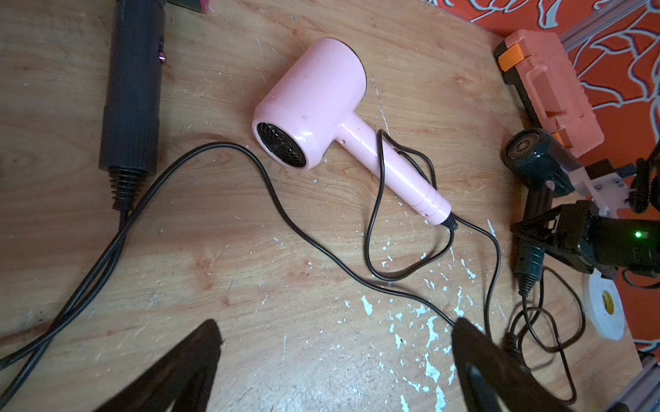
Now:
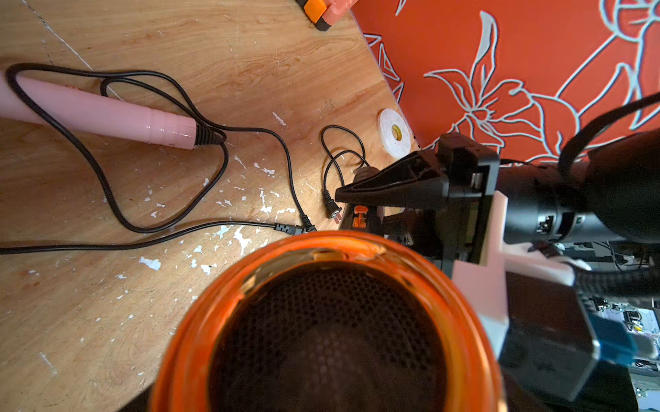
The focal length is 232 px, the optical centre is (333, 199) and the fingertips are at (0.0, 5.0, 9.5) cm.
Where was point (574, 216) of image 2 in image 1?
out of view
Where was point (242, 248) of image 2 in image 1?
[429, 340]
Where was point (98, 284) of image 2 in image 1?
[333, 300]
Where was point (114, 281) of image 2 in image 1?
[342, 304]
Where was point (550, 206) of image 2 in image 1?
out of view
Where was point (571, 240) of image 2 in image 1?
out of view
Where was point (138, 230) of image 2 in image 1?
[371, 270]
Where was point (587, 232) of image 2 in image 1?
out of view
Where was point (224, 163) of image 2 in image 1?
[445, 248]
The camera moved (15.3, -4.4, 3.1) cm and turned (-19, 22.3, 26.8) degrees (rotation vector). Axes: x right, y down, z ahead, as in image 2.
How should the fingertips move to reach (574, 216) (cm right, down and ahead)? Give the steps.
Match in image 1: out of view, so can't triangulate
Estimated depth ≈ 16.5 cm
Right of the camera = (x - centre x) × depth / focal length = (574 - 333) × 16.5 / 232 = 17.1 cm
Down from the camera = (y - centre y) × depth / focal length = (216 - 199) × 16.5 / 232 = 1.2 cm
Offset = (right, down, depth) - fingertips = (17.1, 1.2, 16.5) - (0.0, 5.0, 9.5) = (17.1, -3.8, 7.0) cm
Between the fingers? no
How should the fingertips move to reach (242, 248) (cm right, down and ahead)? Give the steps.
Match in image 1: (429, 340)
Lens distortion: small
Corrected for the turn = (429, 340) rotated by (19, -22.3, -26.8) degrees = (358, 216)
Shift in x = 358 - 242 = 116 px
Pixels from centre = 358 - 333 = 25 px
Depth = (focal length × move right - pixels from centre × move ahead) / shift = (232 × 15.3 - 25 × 3.1) / 116 = (3549.6 - 77.5) / 116 = 3472.1 / 116 = 29.9 cm
Right of the camera ≈ -11.8 cm
Down from the camera ≈ 5.9 cm
Offset = (right, down, depth) - fingertips = (-11.8, 5.9, 29.9) - (0.0, 5.0, 9.5) = (-11.8, 0.9, 20.4) cm
Between the fingers? no
